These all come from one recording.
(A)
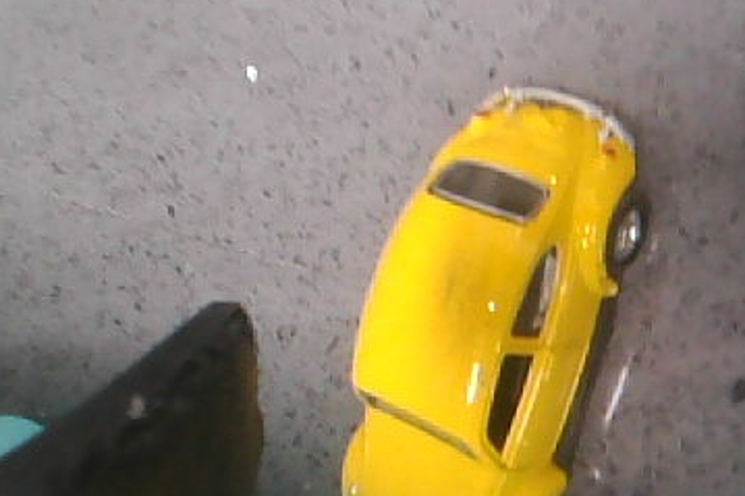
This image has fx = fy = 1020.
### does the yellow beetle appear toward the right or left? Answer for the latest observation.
right

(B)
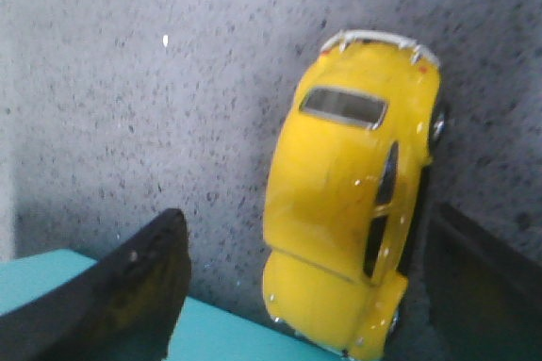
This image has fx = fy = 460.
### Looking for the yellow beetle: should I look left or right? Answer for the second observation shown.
right

